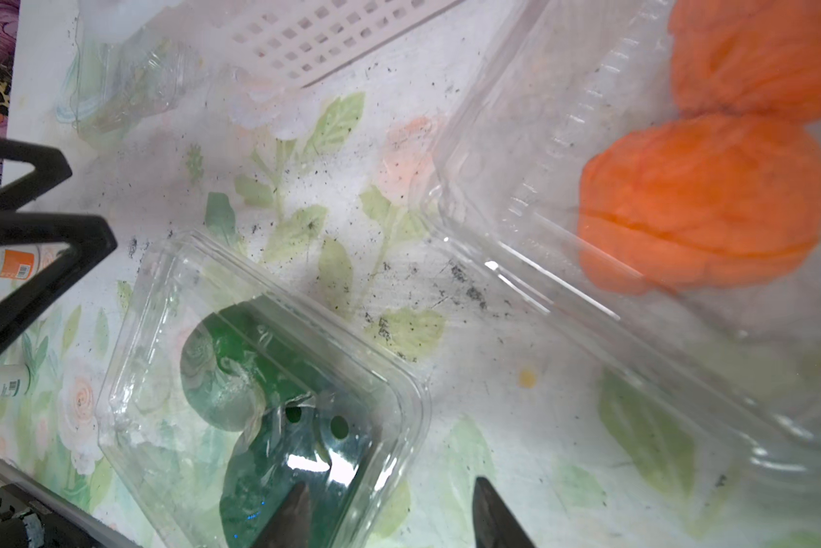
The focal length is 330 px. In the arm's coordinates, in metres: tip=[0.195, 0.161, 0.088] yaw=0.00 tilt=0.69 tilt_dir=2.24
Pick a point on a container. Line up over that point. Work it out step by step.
Container: at (749, 356)
Going straight down, the gripper lands at: (462, 420)
Gap right in the picture ~ 0.109 m
Gap up in the picture ~ 0.036 m
Picture right, in the arm's axes = (cos(yaw), sin(yaw)) = (cos(0.00), sin(0.00)) = (1.000, 0.000)
Picture up, in the arm's axes = (-sin(yaw), cos(yaw)) = (0.000, 1.000)
Move = gap right * picture right + gap up * picture up = 0.109 * (1.000, 0.000) + 0.036 * (0.000, 1.000) = (0.109, 0.036) m
New position = tip + move = (0.195, 0.161) + (0.109, 0.036) = (0.304, 0.197) m
Length of the move = sqrt(0.109**2 + 0.036**2) = 0.115 m
Lined up already (within 0.02 m)? 0.115 >= 0.02, so no
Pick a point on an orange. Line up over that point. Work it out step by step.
Orange: at (707, 196)
Going straight down, the gripper lands at: (462, 420)
Gap right in the picture ~ 0.084 m
Gap up in the picture ~ 0.081 m
Picture right, in the arm's axes = (cos(yaw), sin(yaw)) = (cos(0.00), sin(0.00)) = (1.000, 0.000)
Picture up, in the arm's axes = (-sin(yaw), cos(yaw)) = (0.000, 1.000)
Move = gap right * picture right + gap up * picture up = 0.084 * (1.000, 0.000) + 0.081 * (0.000, 1.000) = (0.084, 0.081) m
New position = tip + move = (0.195, 0.161) + (0.084, 0.081) = (0.279, 0.242) m
Length of the move = sqrt(0.084**2 + 0.081**2) = 0.117 m
Lined up already (within 0.02 m)? 0.117 >= 0.02, so no
